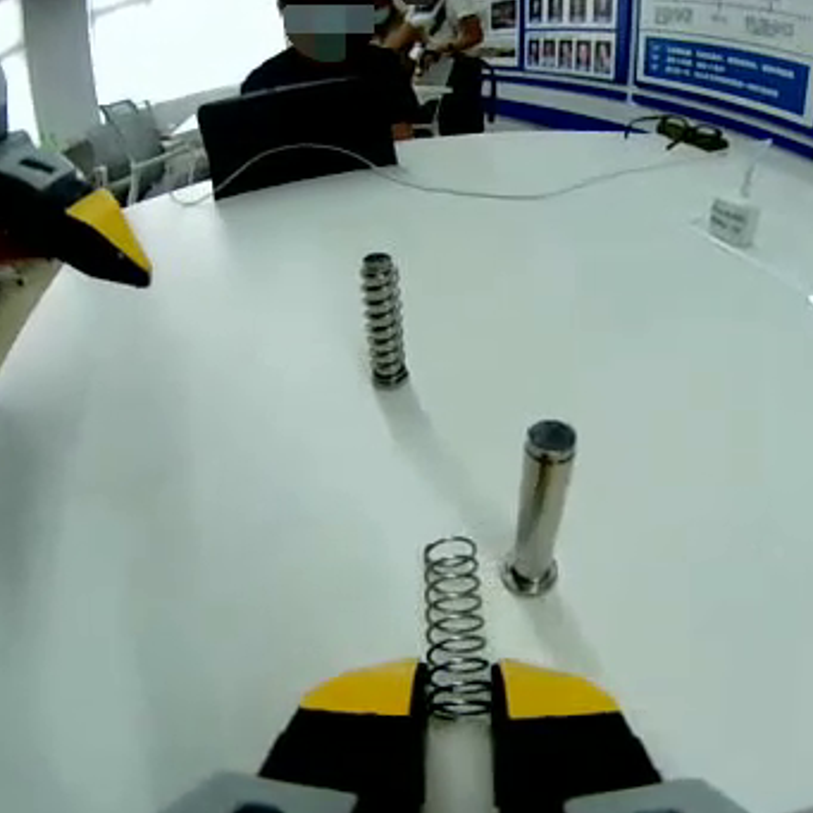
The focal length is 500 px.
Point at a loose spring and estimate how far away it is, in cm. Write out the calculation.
Position in the image: (454, 616)
Opposite edges: (426, 629), (486, 628)
Size in the image = sqrt((486 - 426)**2 + (629 - 628)**2) = 60 px
True size ~ 1.7 cm
Distance from the camera = focal length * true size / size in the image = 500 * 1.7 / 60 = 14.2 cm
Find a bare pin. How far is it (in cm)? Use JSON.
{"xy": [535, 504], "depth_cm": 11.7}
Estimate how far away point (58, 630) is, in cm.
12.1
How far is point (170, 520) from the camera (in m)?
0.16
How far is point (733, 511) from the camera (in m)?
0.16
